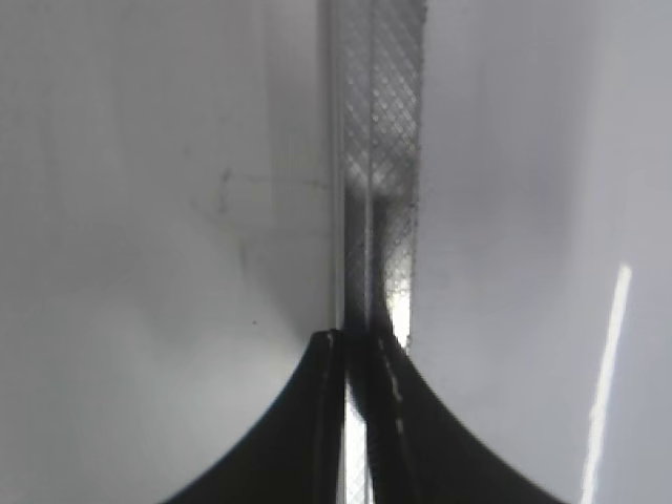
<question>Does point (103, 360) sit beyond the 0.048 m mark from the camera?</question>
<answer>yes</answer>
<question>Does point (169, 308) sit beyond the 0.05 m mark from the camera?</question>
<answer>yes</answer>
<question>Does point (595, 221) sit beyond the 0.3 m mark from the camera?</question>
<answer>no</answer>
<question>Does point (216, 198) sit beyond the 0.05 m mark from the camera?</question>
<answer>yes</answer>
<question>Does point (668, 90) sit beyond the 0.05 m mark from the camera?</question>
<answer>yes</answer>
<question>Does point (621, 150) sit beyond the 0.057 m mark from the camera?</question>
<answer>yes</answer>
